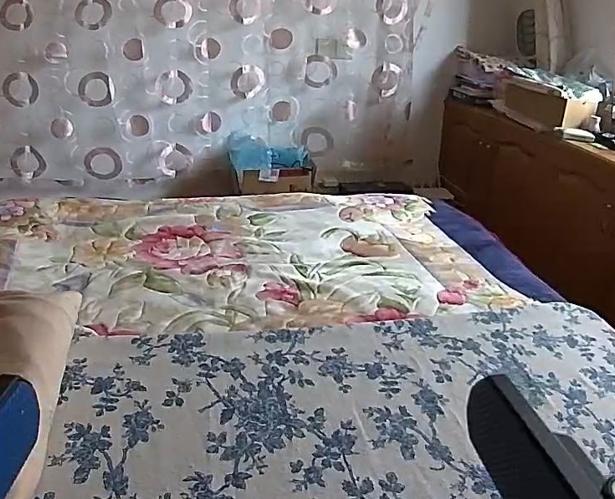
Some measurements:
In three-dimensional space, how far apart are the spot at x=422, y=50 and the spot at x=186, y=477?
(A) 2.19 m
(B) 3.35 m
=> (A)
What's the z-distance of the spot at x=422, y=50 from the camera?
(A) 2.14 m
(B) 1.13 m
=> (A)
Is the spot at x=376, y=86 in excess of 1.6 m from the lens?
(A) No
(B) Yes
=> (B)
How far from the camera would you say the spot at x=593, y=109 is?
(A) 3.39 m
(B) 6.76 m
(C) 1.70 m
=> (C)
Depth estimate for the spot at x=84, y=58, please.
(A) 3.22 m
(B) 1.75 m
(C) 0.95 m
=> (B)
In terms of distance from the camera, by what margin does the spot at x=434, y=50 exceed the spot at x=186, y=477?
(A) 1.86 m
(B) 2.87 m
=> (A)
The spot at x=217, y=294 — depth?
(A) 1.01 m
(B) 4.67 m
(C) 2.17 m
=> (A)
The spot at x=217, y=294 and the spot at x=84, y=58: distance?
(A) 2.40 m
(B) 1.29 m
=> (B)
